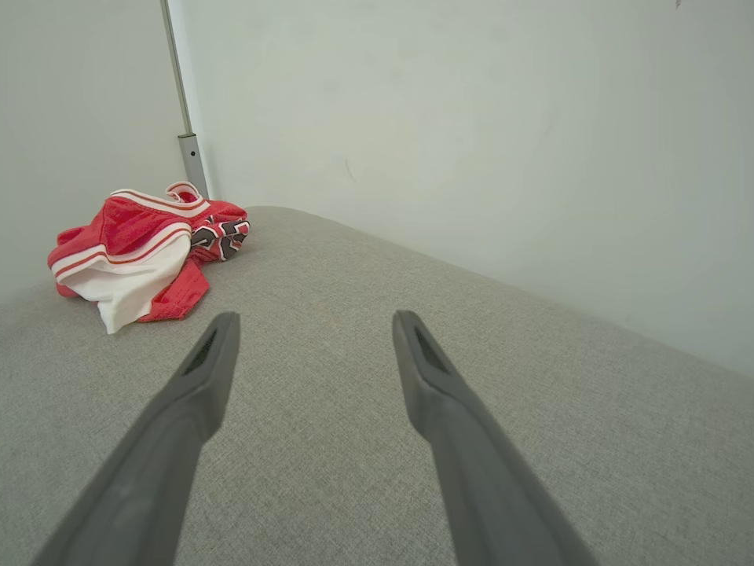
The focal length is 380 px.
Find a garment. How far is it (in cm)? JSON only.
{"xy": [126, 260], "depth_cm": 34.0}
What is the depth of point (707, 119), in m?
0.318
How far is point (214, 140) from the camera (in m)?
0.913
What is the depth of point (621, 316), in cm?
42.5
